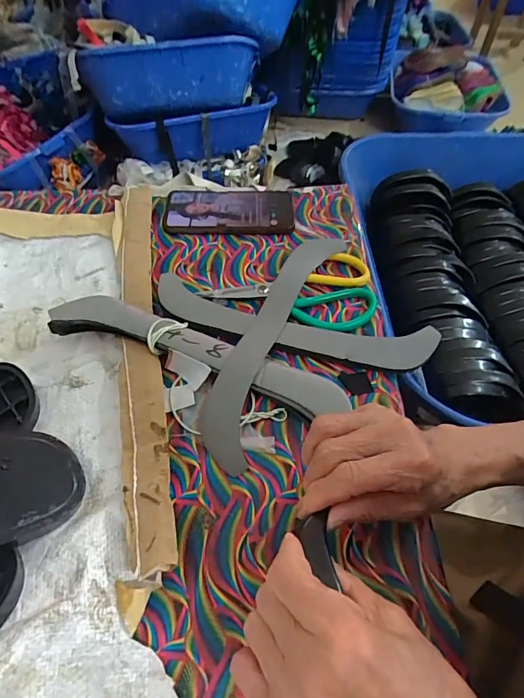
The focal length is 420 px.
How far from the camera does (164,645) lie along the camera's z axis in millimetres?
284

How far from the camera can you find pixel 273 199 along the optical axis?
56.0 cm

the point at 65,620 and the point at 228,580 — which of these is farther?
the point at 228,580

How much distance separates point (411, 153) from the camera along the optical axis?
0.790m

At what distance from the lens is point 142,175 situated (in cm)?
153.2

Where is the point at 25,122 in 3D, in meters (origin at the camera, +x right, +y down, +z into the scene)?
(-0.878, -0.840, 1.550)

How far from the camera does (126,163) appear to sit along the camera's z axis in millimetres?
1490

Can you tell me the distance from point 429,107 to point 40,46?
6.269 ft

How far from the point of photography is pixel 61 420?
37.9 centimetres

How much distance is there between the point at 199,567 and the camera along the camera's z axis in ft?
1.027

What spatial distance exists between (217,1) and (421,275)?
4.961ft

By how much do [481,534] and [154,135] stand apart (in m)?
1.490

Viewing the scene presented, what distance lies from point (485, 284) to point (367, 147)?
1.077 feet

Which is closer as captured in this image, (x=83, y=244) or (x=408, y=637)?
(x=408, y=637)

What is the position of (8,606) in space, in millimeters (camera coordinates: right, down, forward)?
(-170, 173, 280)

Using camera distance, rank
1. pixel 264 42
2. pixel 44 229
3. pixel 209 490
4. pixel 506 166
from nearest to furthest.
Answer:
1. pixel 209 490
2. pixel 44 229
3. pixel 506 166
4. pixel 264 42

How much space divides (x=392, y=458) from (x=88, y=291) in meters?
0.371

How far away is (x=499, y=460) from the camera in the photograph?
12.23 inches

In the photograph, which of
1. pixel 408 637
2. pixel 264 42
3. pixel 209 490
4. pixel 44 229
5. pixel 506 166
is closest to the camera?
pixel 408 637

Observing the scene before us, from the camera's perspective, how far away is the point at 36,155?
145.9cm

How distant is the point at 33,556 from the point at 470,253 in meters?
0.730

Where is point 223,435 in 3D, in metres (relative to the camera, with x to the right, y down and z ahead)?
(-0.034, 0.076, 0.368)

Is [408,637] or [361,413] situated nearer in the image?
[408,637]
